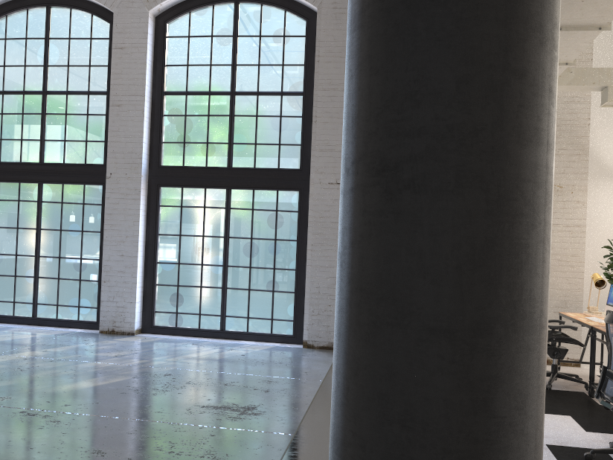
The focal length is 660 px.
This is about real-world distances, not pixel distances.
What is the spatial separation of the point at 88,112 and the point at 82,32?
124cm

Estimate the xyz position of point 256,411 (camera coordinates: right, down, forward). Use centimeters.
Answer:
(-43, 157, 565)

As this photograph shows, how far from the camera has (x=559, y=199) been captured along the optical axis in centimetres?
875

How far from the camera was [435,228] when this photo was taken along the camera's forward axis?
1.47m

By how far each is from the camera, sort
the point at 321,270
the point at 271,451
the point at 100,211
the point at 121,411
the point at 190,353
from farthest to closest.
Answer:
the point at 100,211, the point at 321,270, the point at 190,353, the point at 121,411, the point at 271,451

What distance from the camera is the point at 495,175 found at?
1.47 m

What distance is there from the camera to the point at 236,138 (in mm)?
9673

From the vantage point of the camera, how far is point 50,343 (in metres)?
8.48

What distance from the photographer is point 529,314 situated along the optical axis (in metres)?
1.51

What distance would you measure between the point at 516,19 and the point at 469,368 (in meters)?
0.78

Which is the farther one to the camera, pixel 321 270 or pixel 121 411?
pixel 321 270

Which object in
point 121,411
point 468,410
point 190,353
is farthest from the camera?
point 190,353

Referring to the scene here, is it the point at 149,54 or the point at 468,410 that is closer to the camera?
the point at 468,410

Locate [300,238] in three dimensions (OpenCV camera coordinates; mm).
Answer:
(-82, 123, 9452)

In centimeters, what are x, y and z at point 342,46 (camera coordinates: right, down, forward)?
(50, -254, 917)

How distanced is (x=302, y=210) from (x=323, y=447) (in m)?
5.04

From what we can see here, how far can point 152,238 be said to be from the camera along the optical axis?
9754 mm

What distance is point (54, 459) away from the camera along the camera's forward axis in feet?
13.8

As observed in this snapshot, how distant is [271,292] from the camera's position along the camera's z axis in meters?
9.55

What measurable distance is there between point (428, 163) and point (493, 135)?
15cm

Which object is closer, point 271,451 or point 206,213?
point 271,451

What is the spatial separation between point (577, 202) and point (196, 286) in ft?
17.6

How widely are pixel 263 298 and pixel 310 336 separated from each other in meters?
0.93
